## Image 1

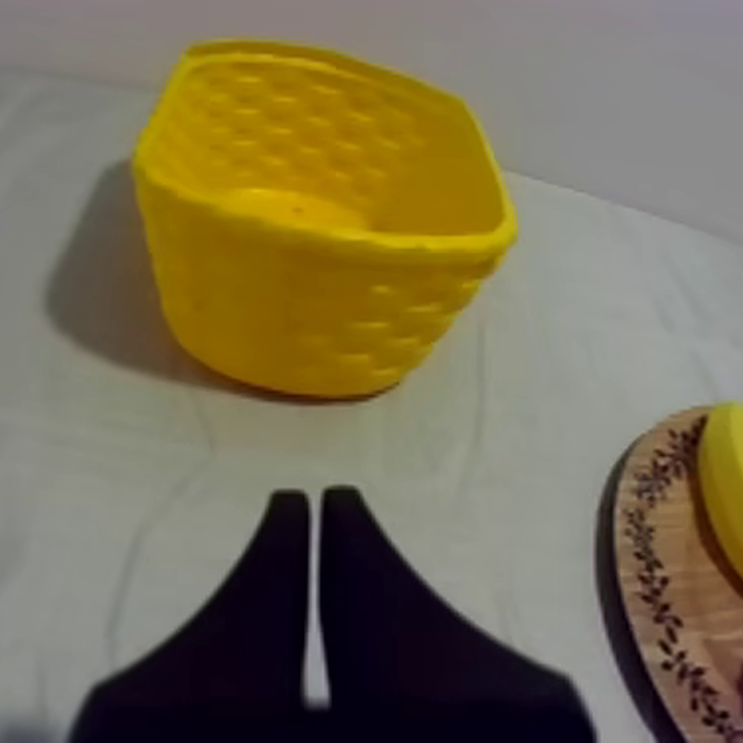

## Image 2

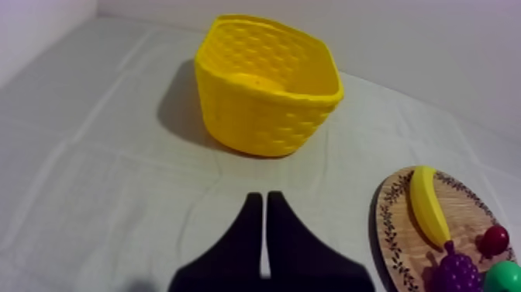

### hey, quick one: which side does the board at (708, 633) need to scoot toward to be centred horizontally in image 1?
left

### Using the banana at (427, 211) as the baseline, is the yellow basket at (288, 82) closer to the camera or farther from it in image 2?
farther

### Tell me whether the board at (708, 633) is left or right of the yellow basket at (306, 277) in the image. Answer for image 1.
right

